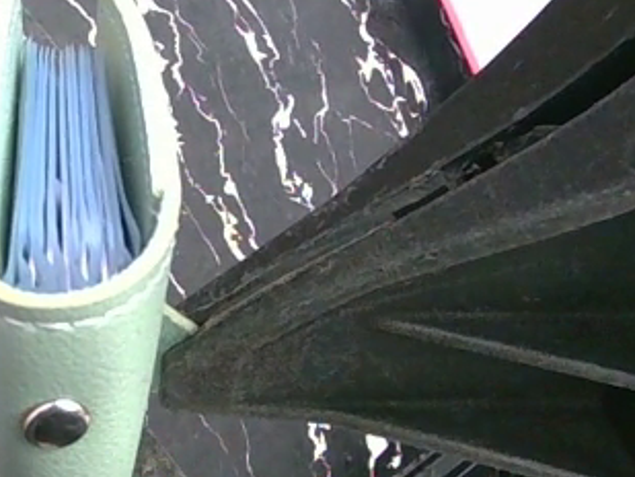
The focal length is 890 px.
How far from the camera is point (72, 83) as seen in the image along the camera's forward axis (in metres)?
0.108

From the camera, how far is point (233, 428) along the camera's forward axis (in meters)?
0.415

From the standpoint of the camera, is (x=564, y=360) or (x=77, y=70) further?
(x=564, y=360)

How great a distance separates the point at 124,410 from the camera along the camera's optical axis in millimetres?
88

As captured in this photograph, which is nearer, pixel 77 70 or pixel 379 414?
pixel 77 70

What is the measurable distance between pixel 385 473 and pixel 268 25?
0.798 ft

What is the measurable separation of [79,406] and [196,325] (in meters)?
0.060

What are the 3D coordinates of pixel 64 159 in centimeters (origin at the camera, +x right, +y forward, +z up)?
(-2.8, 9.6, 0.9)

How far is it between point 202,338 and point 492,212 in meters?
0.046

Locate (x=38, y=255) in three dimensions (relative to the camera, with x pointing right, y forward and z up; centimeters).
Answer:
(-2.7, 8.5, -0.1)

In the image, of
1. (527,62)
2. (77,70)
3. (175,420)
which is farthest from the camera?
(175,420)

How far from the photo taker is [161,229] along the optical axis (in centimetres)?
8.4

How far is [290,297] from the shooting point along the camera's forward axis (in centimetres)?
13.5

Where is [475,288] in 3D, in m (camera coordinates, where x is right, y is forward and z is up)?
(0.022, 0.139, -0.008)

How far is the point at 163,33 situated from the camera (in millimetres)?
429

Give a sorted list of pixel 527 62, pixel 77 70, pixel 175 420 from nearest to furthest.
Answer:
pixel 77 70 < pixel 527 62 < pixel 175 420

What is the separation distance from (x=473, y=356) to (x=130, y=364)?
78 millimetres

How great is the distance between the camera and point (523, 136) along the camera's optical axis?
0.434ft

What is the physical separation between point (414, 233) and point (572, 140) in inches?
0.87

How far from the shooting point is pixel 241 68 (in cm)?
46.3

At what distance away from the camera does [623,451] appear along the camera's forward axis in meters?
0.157

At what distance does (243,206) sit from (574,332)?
313 mm
